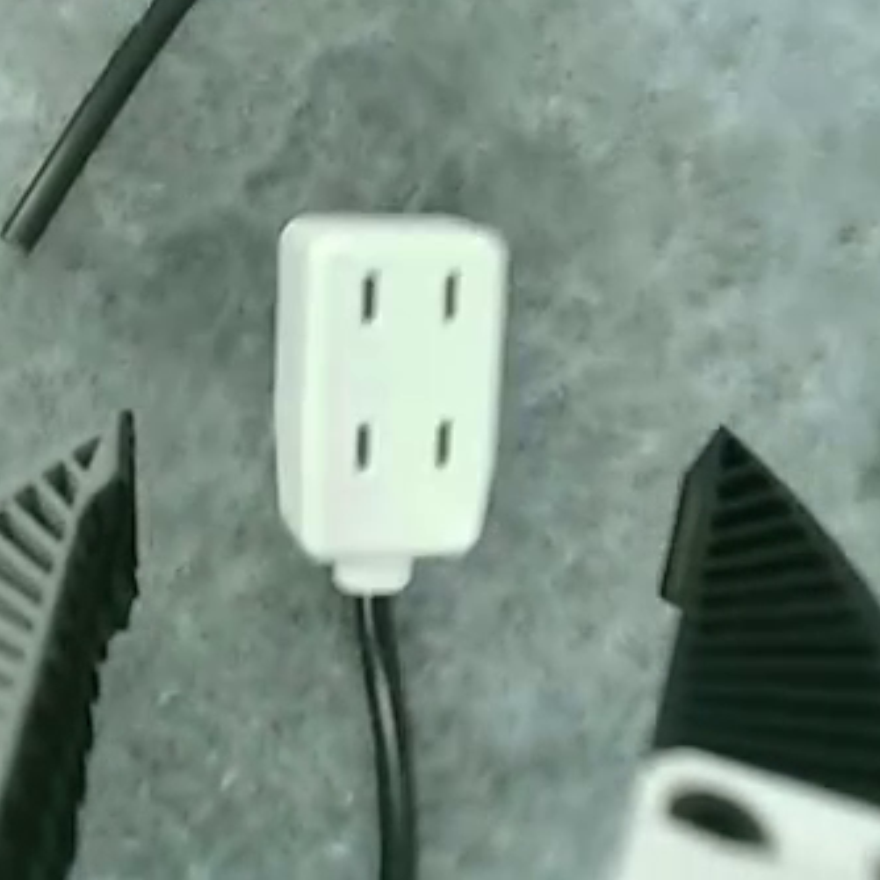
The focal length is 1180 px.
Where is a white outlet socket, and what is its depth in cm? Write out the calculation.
Location: (385, 393)
Edges: (274, 387), (498, 393)
Apparent span = sqrt((498 - 274)^2 + (393 - 387)^2) = 224 px
Physical span: about 3.3 cm
Distance = focal length * physical span / apparent span = 1180 * 3.3 / 224 = 17.4 cm
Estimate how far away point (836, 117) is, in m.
0.211
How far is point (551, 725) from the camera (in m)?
0.196
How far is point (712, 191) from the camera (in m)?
0.205
